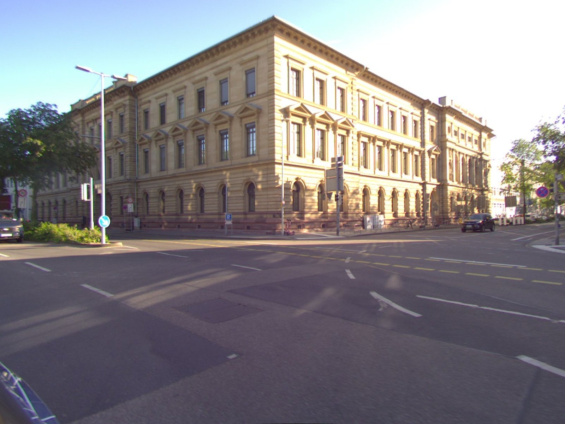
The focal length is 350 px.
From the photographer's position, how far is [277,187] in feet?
91.4

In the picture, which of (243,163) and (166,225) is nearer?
(243,163)

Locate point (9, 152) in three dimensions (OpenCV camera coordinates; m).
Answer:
(-18.91, -4.02, 25.37)

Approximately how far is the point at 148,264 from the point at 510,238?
891 inches

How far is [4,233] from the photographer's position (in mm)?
21434

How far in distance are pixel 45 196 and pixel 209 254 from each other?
2495 inches

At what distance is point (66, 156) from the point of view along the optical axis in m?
27.0

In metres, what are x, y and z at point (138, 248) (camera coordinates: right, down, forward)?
(-6.76, 1.68, 17.01)

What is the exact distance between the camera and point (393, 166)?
4181 centimetres

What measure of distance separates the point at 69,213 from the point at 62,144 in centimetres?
3412

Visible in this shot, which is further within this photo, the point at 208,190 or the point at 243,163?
the point at 208,190

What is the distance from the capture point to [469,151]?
184ft

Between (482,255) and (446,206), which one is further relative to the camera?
(446,206)

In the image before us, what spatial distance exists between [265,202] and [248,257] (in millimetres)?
16019

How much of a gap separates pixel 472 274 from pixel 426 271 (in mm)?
1035

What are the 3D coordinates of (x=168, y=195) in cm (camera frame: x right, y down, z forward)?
(-1190, -167, 3768)

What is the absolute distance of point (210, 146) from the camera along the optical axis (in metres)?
33.4

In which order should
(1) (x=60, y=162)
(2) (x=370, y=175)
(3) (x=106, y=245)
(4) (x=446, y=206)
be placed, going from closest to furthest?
(3) (x=106, y=245) → (1) (x=60, y=162) → (2) (x=370, y=175) → (4) (x=446, y=206)

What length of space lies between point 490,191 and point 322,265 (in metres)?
66.3

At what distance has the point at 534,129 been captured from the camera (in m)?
39.6

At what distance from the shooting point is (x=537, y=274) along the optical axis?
8143 mm

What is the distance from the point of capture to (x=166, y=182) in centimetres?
3804

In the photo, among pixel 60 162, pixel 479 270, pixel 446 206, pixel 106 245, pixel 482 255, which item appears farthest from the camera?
pixel 446 206
